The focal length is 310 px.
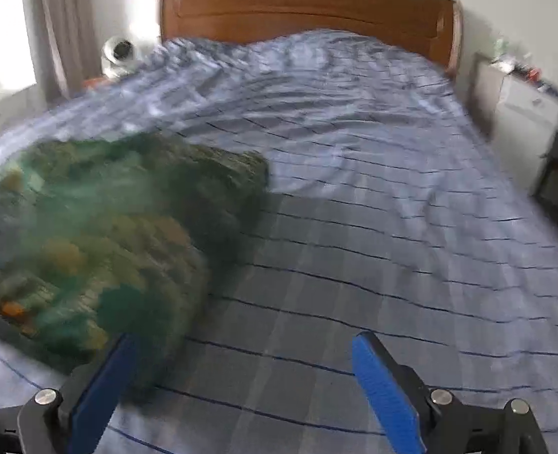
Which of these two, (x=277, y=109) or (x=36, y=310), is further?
(x=277, y=109)

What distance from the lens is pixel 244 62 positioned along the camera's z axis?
1345 mm

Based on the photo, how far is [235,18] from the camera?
4.934 ft

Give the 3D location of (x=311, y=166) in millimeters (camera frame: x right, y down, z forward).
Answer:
(57, -104, 522)

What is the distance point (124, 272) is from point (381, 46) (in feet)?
5.14

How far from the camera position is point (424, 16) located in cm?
128.8

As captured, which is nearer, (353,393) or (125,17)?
(353,393)

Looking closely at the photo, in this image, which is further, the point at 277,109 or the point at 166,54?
the point at 166,54

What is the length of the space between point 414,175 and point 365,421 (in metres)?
0.45

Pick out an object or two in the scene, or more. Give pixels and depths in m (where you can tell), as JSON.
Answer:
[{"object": "wooden headboard", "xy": [309, 15], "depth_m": 1.428}, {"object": "bedside cabinet", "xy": [534, 110]}, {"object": "garment", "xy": [98, 261], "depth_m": 0.200}]

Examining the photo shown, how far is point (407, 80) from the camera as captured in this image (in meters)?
1.14

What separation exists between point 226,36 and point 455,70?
134.8 centimetres

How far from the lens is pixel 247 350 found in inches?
8.70

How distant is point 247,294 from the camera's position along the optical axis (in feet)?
0.89

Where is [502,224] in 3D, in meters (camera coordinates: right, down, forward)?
(0.364, -0.011, 0.402)

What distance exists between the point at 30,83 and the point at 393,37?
245.3 centimetres

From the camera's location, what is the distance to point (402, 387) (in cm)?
7.3

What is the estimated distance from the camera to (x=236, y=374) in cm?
20.3
